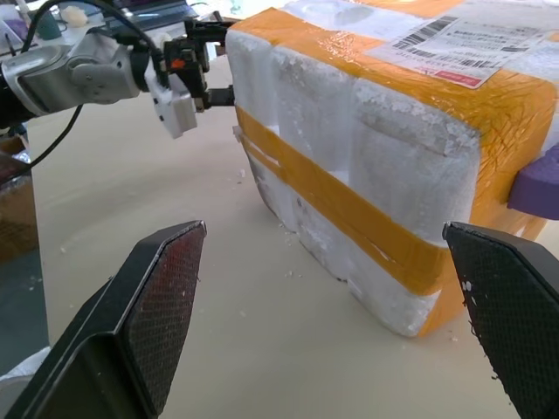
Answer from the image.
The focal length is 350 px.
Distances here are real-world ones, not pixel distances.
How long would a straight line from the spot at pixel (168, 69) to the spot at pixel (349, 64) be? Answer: ~22.8 cm
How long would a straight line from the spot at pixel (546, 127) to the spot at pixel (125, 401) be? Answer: ~18.1 cm
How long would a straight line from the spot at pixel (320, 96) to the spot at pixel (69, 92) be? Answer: ~31.5 cm
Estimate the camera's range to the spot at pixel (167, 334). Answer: ~7.3 cm
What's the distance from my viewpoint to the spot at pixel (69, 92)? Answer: ~37.7 cm
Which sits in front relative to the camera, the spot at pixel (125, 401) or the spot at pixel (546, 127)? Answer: the spot at pixel (125, 401)
